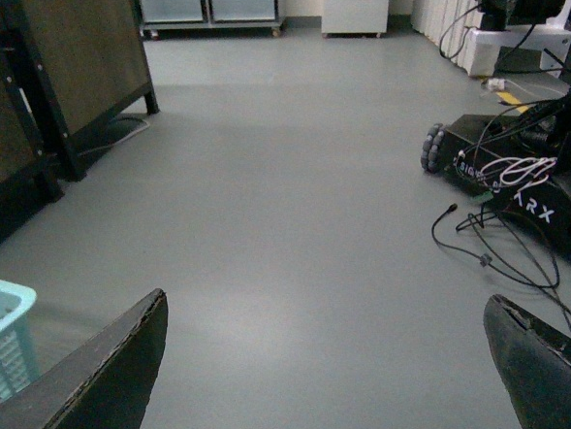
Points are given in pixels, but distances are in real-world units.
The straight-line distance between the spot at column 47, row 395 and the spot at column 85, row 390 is 6 millimetres.
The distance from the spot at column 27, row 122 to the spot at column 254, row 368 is 902 millimetres.
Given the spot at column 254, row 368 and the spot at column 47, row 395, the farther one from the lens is the spot at column 254, row 368.
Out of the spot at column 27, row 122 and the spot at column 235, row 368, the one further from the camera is the spot at column 27, row 122.
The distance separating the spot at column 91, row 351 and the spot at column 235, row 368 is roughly 626 millimetres.
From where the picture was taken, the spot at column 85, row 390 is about 67 millimetres away.
